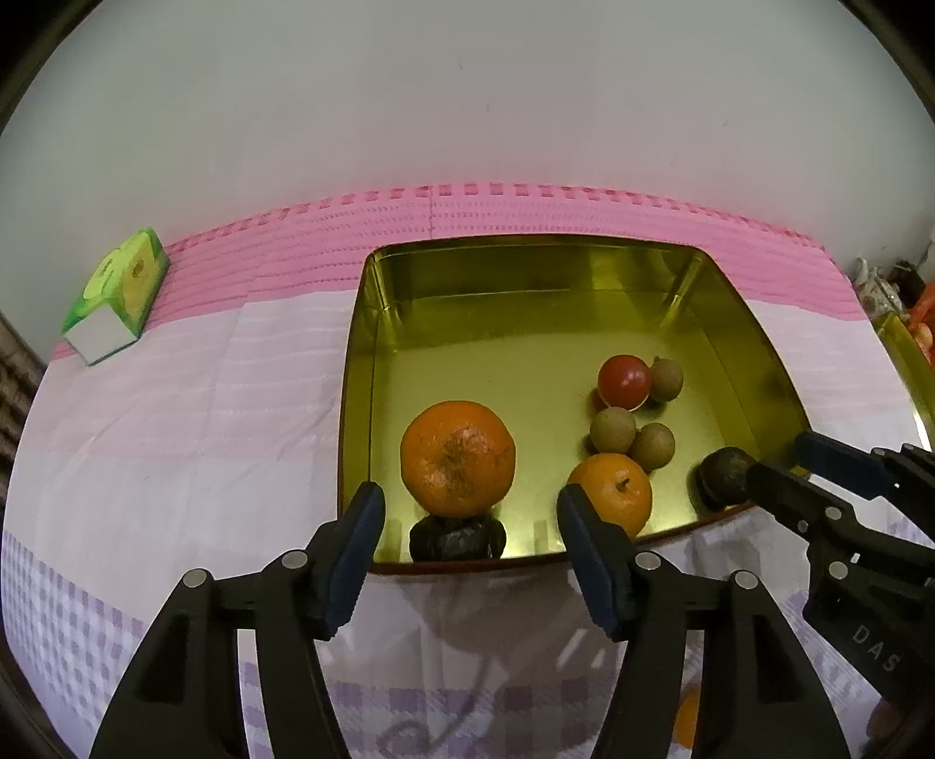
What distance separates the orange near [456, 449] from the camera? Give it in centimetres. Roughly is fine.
11 centimetres.
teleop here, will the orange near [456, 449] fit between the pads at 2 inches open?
Yes.
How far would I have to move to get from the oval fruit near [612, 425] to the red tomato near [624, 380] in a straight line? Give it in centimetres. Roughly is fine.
3 centimetres.
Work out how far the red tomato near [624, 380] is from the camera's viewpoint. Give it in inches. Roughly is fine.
7 inches.
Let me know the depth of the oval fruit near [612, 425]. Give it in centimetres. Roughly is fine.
16 centimetres.
